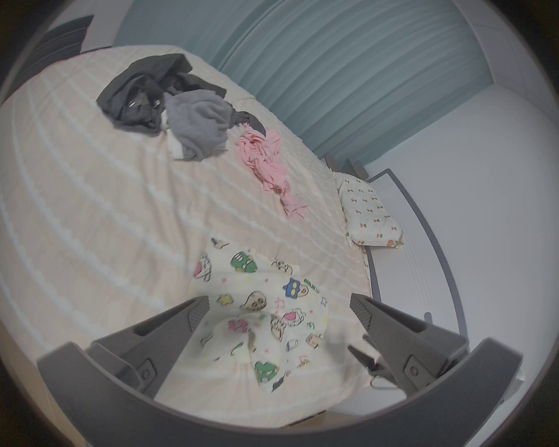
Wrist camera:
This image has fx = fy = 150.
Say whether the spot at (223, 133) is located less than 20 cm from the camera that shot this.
No.
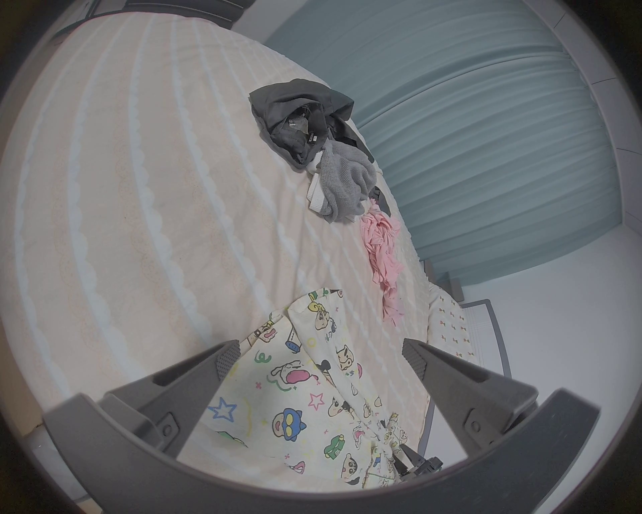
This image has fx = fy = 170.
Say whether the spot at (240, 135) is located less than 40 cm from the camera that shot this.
Yes.
